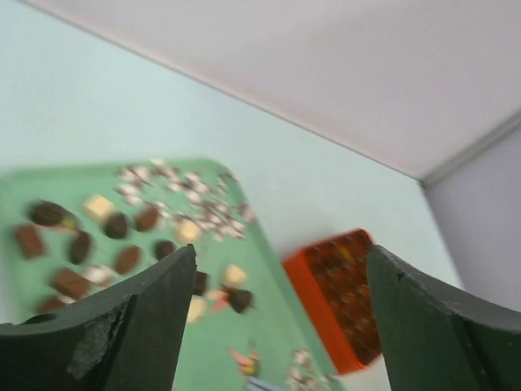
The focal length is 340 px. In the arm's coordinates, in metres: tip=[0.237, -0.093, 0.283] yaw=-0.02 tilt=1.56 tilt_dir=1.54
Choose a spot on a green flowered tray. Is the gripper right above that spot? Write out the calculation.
Green flowered tray: pixel (198, 189)
Where the gripper would land: (121, 380)
Gap right in the picture ~ 0.036 m
Gap up in the picture ~ 0.265 m
Picture right, in the arm's axes = (cos(yaw), sin(yaw)) = (cos(-0.02), sin(-0.02)) = (1.000, -0.020)
Picture up, in the arm's axes = (-sin(yaw), cos(yaw)) = (0.020, 1.000)
Move = gap right * picture right + gap up * picture up = 0.036 * (1.000, -0.020) + 0.265 * (0.020, 1.000) = (0.041, 0.264) m
Goal = tip + move = (0.237, -0.093) + (0.041, 0.264) = (0.278, 0.171) m
Distance to move = sqrt(0.041**2 + 0.264**2) = 0.267 m
Lined up (within 0.02 m)? 0.267 >= 0.02, so no
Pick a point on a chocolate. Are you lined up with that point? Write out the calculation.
Chocolate: pixel (32, 247)
Where the gripper would land: (121, 380)
Gap right in the picture ~ -0.116 m
Gap up in the picture ~ 0.104 m
Picture right, in the arm's axes = (cos(yaw), sin(yaw)) = (cos(-0.02), sin(-0.02)) = (1.000, -0.020)
Picture up, in the arm's axes = (-sin(yaw), cos(yaw)) = (0.020, 1.000)
Move = gap right * picture right + gap up * picture up = -0.116 * (1.000, -0.020) + 0.104 * (0.020, 1.000) = (-0.114, 0.106) m
Goal = tip + move = (0.237, -0.093) + (-0.114, 0.106) = (0.123, 0.013) m
Distance to move = sqrt((-0.114)**2 + 0.106**2) = 0.156 m
Lined up (within 0.02 m)? 0.156 >= 0.02, so no
